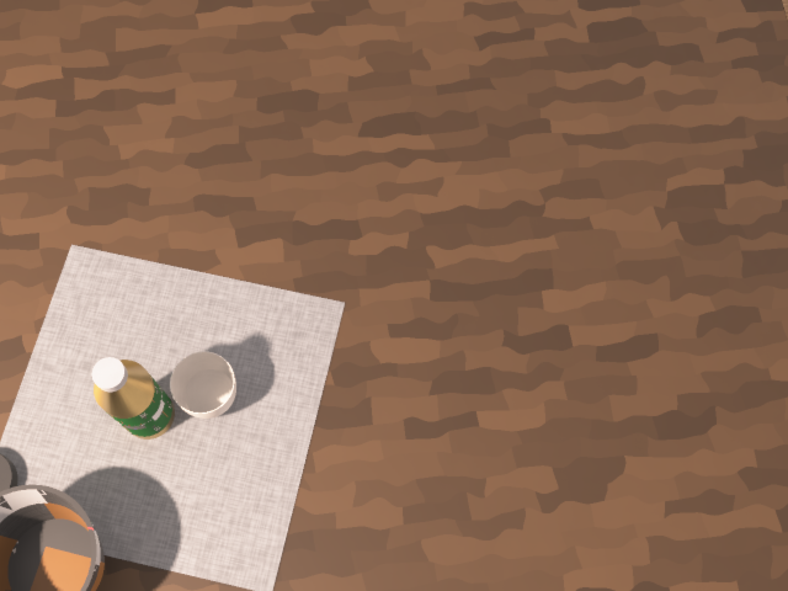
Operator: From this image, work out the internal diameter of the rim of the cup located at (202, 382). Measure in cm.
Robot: 7
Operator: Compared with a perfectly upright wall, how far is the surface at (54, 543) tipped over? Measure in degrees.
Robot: 90
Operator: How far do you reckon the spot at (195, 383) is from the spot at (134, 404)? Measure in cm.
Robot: 13
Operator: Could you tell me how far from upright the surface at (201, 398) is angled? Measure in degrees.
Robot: 90
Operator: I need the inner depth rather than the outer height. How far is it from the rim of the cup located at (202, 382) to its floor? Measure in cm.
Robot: 5
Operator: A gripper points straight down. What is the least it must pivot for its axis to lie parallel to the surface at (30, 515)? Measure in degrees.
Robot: 11
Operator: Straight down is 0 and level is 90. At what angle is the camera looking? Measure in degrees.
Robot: 20
